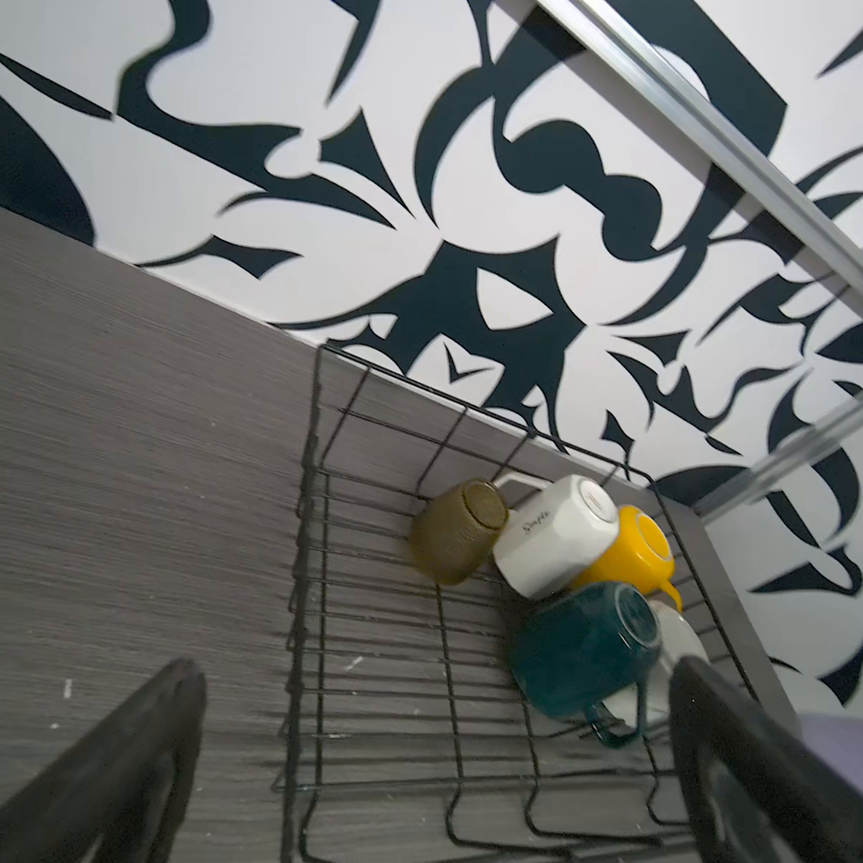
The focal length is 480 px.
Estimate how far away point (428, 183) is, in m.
0.516
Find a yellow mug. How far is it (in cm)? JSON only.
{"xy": [636, 562], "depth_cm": 47.8}
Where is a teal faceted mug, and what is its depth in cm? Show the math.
Location: (588, 645)
Endpoints: (561, 719), (628, 584)
Span in the image = √((628 − 561)² + (719 − 584)²) = 151 px
Real span ≈ 12.4 cm
Distance = focal length × real span / span in the image = 480 × 12.4 / 151 = 39.4 cm
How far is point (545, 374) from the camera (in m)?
0.700
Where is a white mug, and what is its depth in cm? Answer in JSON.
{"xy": [559, 531], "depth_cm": 44.4}
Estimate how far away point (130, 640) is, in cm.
31.3
